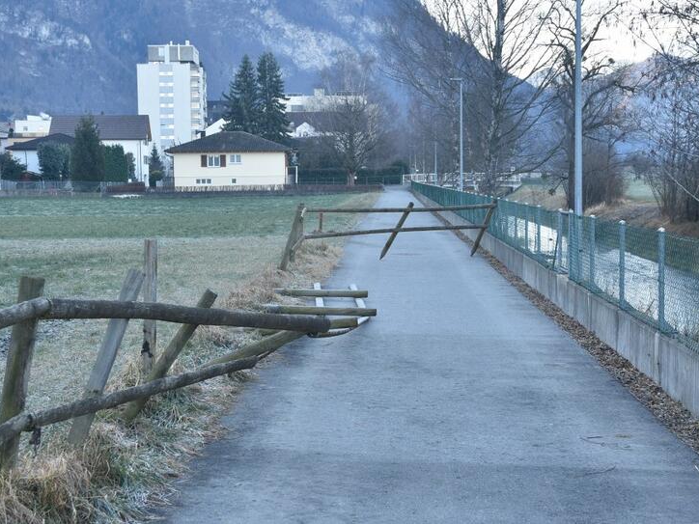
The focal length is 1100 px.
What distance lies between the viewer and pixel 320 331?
905cm

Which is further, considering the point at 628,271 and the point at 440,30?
the point at 440,30

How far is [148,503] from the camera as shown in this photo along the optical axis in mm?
6810

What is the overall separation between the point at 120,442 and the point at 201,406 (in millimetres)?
1947

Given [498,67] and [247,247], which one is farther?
[498,67]

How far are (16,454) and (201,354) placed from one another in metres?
5.53

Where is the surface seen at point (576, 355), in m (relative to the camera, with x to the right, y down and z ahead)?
(2.63, 1.08, 12.65)

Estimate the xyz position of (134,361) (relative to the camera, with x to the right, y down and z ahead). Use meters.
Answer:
(-1.90, 0.88, 9.75)

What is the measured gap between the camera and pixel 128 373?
9390mm

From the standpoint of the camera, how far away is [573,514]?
6702 millimetres

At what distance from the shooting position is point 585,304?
48.9 feet

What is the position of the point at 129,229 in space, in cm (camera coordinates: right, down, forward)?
(-855, -128, 4283)

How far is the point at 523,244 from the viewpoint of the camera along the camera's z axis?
22493 millimetres

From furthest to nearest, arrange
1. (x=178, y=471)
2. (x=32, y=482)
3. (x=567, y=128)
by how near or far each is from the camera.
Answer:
(x=567, y=128) > (x=178, y=471) > (x=32, y=482)

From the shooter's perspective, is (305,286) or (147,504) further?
(305,286)

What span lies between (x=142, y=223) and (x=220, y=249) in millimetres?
17721

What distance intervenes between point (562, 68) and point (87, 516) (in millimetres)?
35192

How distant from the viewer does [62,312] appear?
20.0 feet

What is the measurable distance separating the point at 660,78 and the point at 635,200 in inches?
1601

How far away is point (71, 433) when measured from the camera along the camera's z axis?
695 centimetres

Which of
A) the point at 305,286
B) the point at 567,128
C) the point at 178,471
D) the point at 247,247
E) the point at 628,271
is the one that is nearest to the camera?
the point at 178,471

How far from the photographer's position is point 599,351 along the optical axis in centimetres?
1292

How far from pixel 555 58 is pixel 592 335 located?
88.2ft
